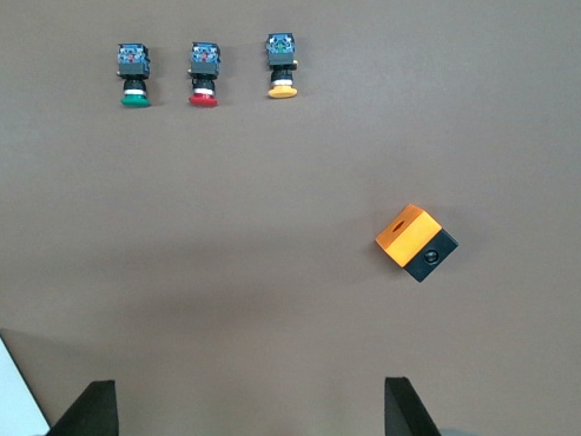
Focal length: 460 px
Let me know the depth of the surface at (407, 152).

64.3 centimetres

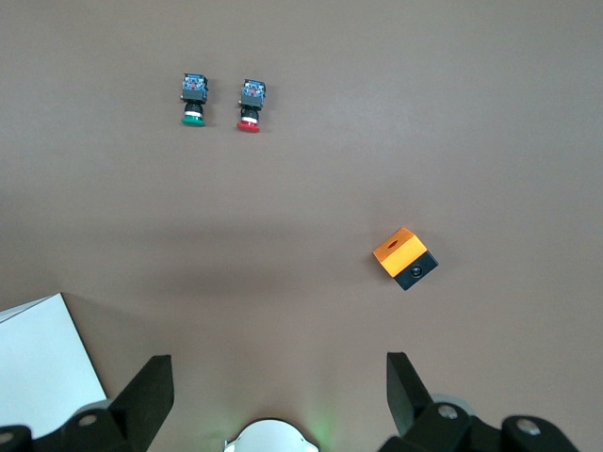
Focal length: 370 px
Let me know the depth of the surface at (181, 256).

67.0 centimetres

